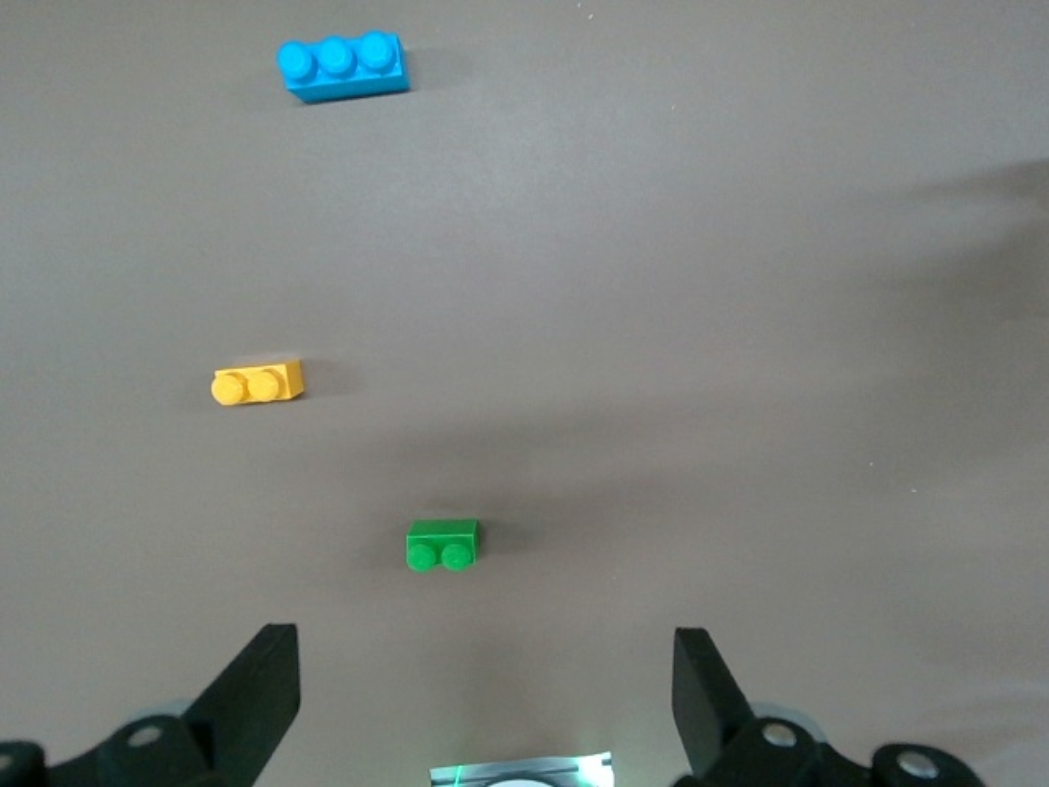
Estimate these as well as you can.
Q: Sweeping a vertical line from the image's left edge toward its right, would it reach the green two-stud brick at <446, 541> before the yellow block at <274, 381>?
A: no
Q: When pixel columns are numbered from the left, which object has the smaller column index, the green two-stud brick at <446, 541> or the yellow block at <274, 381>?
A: the yellow block
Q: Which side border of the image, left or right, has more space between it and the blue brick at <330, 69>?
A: right
